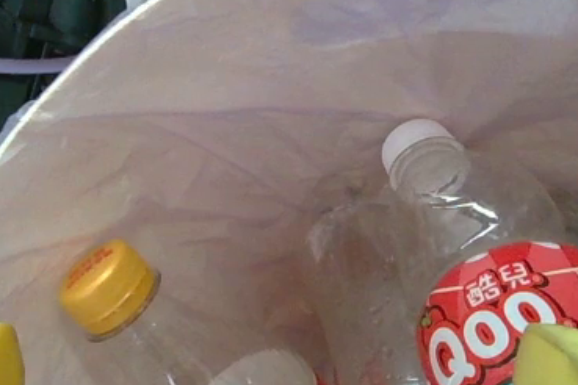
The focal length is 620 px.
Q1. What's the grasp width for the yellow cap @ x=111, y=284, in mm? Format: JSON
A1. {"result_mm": 29}

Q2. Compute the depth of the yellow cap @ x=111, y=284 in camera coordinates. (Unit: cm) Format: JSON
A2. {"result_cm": 20.2}

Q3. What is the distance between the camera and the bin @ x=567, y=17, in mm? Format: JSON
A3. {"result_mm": 168}

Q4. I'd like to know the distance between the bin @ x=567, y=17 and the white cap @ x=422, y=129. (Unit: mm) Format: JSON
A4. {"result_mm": 79}

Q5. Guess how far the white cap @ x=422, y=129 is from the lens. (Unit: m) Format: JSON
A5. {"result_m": 0.238}

